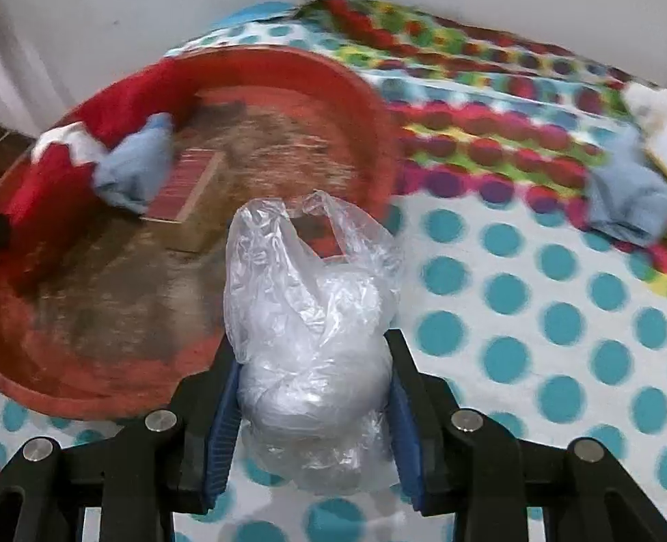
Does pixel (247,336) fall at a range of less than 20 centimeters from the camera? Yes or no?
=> yes
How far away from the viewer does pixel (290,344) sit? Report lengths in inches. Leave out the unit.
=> 4.1
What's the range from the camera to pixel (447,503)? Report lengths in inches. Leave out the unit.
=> 2.7
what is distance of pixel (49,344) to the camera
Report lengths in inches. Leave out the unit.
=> 9.7
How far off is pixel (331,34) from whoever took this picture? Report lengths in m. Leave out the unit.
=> 0.418
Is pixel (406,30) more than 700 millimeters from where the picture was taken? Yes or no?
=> no
